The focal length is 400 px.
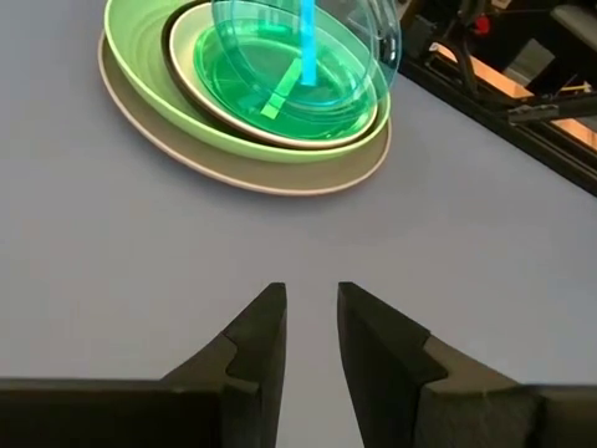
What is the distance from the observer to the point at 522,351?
0.32 meters

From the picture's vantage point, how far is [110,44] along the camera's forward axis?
284 mm

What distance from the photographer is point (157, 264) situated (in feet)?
0.80

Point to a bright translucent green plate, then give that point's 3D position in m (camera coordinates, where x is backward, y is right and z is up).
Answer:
(269, 86), at (-0.351, -0.026, 0.120)

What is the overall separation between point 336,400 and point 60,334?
0.526ft

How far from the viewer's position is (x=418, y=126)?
446mm

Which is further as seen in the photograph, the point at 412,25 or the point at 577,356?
the point at 412,25

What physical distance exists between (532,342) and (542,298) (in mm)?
54

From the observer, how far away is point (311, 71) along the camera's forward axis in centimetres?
37.3

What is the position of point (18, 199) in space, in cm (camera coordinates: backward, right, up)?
(-23.3, -17.1, 1.5)

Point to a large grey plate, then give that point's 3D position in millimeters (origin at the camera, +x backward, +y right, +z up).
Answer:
[281, 177], at (-302, -13, 35)

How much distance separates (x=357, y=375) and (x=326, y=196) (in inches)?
9.97

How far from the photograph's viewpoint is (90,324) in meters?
0.21

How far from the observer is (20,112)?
0.879 ft

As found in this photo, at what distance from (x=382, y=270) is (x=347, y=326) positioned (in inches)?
8.92

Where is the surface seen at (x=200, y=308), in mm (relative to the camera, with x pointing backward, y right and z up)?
(-240, -59, -51)

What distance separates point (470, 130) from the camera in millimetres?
483

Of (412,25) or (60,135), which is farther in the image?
(412,25)

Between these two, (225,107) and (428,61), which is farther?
(428,61)
